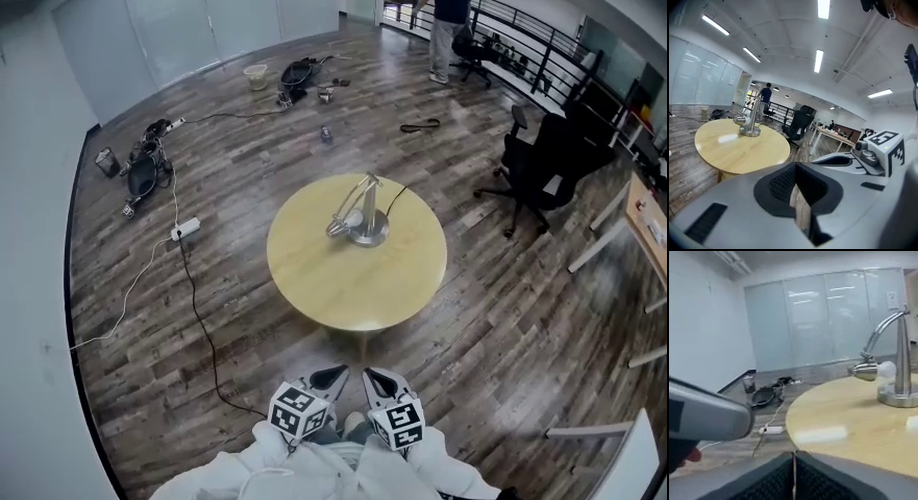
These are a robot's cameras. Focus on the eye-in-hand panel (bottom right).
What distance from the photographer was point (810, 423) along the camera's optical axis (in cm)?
42.6

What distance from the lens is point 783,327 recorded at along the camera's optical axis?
15.018 ft

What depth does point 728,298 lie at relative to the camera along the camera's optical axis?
3.952 m

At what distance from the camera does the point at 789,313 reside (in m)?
4.469

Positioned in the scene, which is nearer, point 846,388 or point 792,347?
point 846,388

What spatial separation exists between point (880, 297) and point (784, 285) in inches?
101.54

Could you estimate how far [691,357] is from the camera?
2519 millimetres

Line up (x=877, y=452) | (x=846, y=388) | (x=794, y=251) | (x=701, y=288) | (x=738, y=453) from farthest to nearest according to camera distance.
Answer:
1. (x=794, y=251)
2. (x=701, y=288)
3. (x=738, y=453)
4. (x=846, y=388)
5. (x=877, y=452)

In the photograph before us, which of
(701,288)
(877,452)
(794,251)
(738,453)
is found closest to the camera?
(877,452)

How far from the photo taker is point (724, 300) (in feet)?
12.184

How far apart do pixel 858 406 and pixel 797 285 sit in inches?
177.79

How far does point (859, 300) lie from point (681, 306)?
407.4 centimetres

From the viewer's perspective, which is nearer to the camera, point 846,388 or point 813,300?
point 846,388

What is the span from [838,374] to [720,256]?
3.425 meters

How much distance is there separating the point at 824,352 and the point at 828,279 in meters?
1.957

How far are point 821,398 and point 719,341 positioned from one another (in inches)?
131.92

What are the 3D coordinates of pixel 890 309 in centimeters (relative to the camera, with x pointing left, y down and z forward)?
(-263.4, -175.2, 419.8)

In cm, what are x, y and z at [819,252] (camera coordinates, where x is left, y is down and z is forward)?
(-69.7, -322.0, 397.8)

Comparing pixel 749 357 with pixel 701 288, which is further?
pixel 749 357

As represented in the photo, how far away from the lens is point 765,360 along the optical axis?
15.984 ft

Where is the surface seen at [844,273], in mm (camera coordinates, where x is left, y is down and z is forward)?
(-1337, -2660, 4082)

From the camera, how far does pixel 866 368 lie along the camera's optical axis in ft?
1.435

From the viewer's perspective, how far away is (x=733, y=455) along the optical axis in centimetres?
150.8
